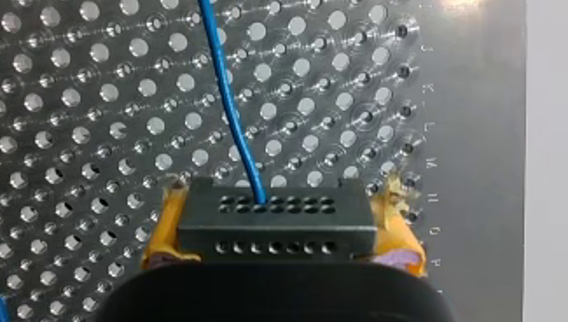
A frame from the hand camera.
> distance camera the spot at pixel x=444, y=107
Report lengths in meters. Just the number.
0.274
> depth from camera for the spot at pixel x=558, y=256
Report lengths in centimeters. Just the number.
30.3
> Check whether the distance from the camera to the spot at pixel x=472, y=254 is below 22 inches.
Yes
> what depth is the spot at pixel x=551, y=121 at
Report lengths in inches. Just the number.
11.0
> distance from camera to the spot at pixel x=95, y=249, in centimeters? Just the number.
29.5
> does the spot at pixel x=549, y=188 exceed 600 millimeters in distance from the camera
No
